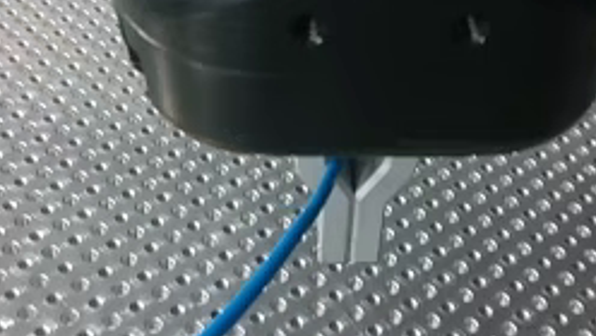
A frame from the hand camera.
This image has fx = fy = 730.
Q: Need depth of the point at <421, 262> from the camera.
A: roughly 40.6 cm
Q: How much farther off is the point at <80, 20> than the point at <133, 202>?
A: roughly 14.2 cm
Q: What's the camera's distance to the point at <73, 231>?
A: roughly 39.1 cm
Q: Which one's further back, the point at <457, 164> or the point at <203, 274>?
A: the point at <457, 164>
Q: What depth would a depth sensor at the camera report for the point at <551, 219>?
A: roughly 44.4 cm
